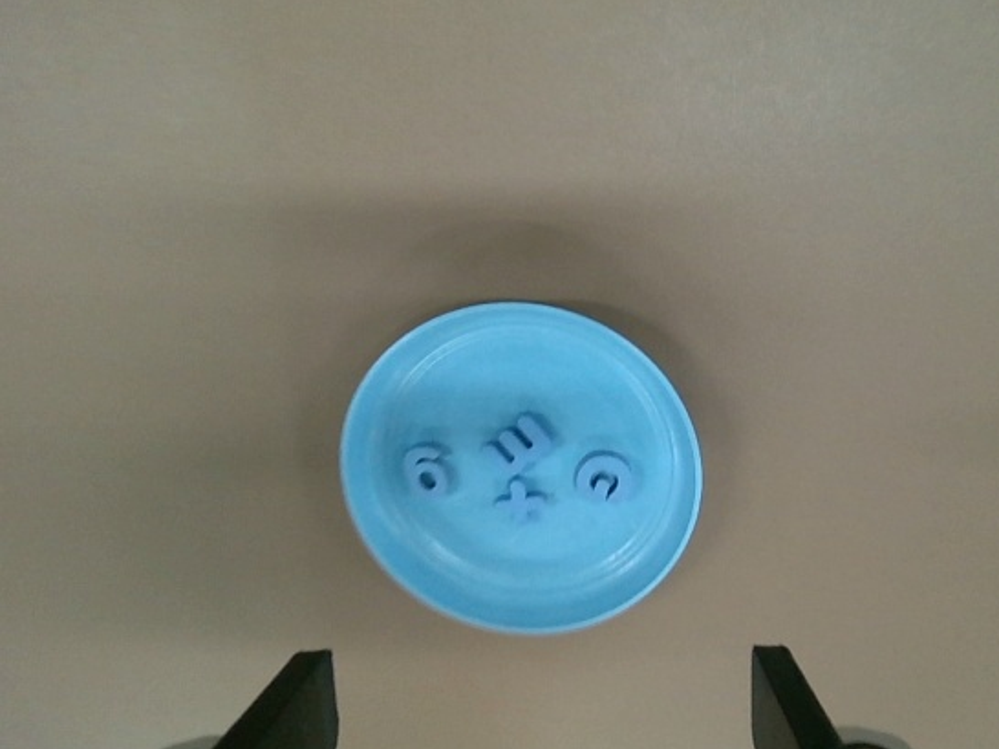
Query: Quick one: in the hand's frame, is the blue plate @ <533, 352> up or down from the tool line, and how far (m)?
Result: 0.061 m up
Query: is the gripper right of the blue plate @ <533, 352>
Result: yes
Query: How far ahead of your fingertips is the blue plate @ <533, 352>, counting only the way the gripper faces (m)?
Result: 0.227 m
